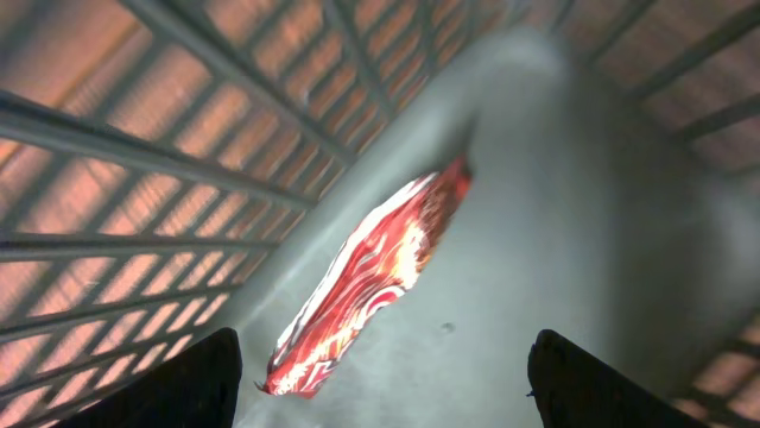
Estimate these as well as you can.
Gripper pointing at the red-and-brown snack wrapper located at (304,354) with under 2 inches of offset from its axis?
Nope
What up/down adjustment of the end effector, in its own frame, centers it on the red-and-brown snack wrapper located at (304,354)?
4.6 inches down
